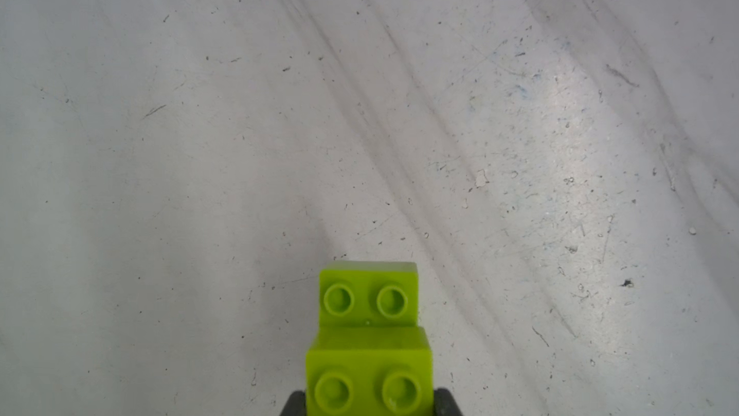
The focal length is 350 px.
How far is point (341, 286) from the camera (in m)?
0.099
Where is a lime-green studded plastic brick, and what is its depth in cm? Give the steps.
Location: (370, 360)
Endpoints: (307, 389), (432, 388)
Apparent size = sqrt((432 - 307)**2 + (389 - 388)**2) = 125 px
Actual size ~ 3.0 cm
Depth = focal length * actual size / apparent size = 350 * 3.0 / 125 = 8.4 cm
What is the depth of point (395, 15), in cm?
19.3
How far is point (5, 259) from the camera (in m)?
0.217
